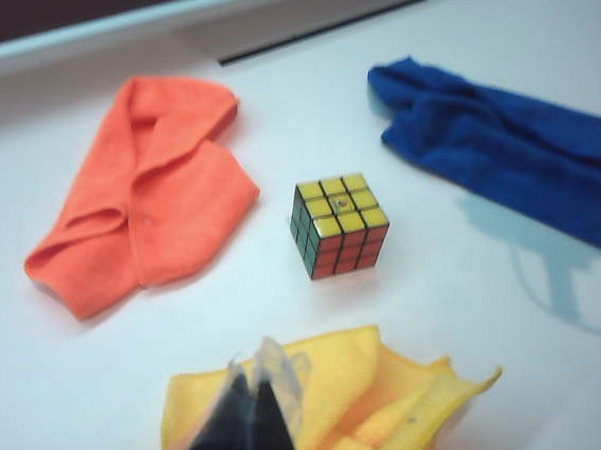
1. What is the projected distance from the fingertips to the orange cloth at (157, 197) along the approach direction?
Something like 11.6in.
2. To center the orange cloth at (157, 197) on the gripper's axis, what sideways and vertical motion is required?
It's 4.4in left and 4.5in down in the gripper's frame.
